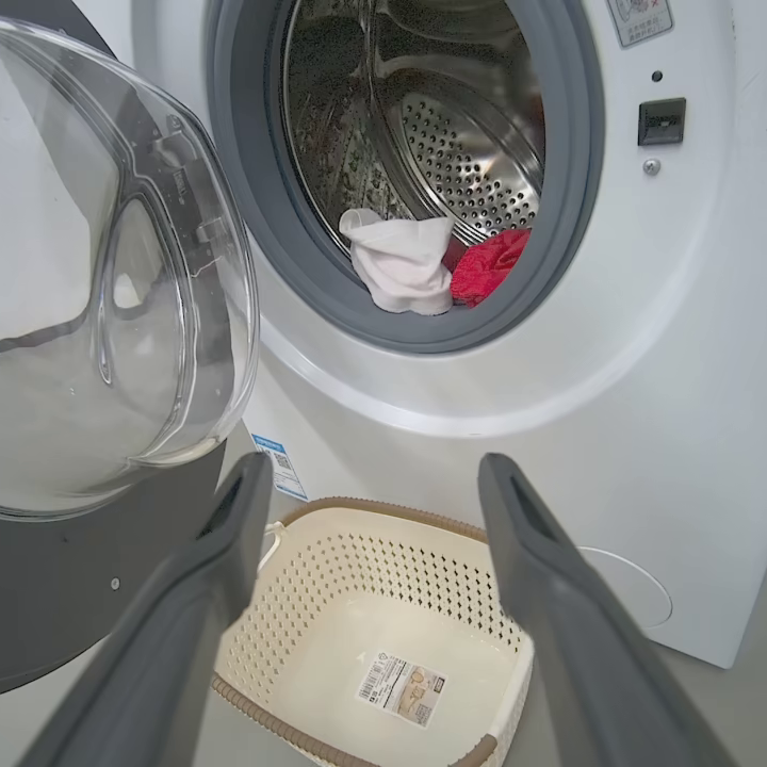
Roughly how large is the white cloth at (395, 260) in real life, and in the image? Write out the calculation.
True size ≈ 8.9 cm
Edge pixels: (394, 312), (396, 220)
Size in the image = √((396 − 394)² + (312 − 220)²) = 92 px
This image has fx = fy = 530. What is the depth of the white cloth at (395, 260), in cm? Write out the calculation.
Depth = focal length × true size ÷ size in the image = 530 × 8.9 ÷ 92 = 51.3 cm
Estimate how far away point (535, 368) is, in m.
0.410
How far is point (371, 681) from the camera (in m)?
0.560
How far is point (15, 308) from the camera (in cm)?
26.3
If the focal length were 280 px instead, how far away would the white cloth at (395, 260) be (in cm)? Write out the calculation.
Depth = focal length × true size ÷ size in the image = 280 × 8.9 ÷ 92 = 27.1 cm
